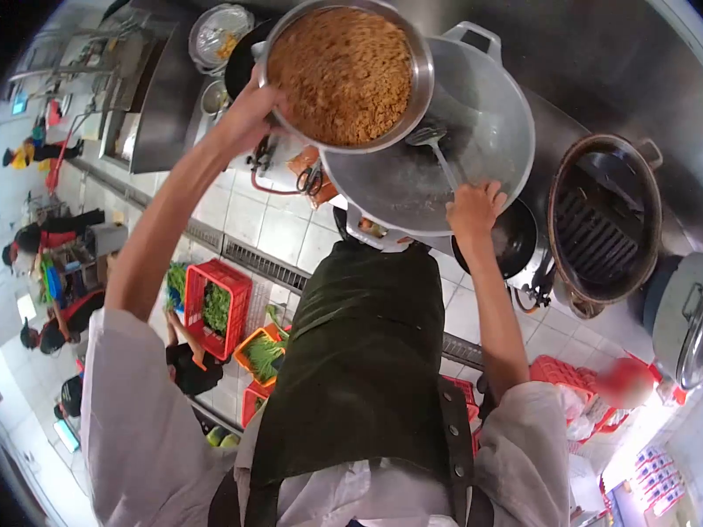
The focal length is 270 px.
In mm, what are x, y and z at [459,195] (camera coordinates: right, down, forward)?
(179, -115, 417)

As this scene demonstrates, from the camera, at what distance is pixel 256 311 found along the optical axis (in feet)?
6.07

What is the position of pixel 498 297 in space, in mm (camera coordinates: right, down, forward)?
(221, 51, 364)

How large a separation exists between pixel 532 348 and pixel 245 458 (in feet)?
6.10

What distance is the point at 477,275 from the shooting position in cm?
38.6

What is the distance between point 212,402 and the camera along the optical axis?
222.9cm

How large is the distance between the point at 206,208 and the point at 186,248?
454mm

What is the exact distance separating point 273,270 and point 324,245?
0.43 m

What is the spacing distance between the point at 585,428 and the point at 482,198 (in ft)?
6.37

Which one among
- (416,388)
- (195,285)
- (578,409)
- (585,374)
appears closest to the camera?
(416,388)

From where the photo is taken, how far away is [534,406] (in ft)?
0.84

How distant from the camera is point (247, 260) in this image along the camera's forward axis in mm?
1755

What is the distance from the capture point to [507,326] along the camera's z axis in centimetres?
35.6

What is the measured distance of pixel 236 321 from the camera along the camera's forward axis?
173.8cm

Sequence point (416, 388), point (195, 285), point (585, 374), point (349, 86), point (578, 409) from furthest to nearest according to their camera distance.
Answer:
point (195, 285) > point (585, 374) > point (578, 409) > point (349, 86) > point (416, 388)

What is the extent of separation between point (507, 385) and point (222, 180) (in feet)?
5.90

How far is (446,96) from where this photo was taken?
20.25 inches

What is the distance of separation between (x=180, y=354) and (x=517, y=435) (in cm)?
196.5

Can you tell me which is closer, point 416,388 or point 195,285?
point 416,388

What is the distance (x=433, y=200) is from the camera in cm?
57.0

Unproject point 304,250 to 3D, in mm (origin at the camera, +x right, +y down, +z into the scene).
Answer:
(-281, -77, 1610)

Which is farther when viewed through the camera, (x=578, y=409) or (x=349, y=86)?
(x=578, y=409)
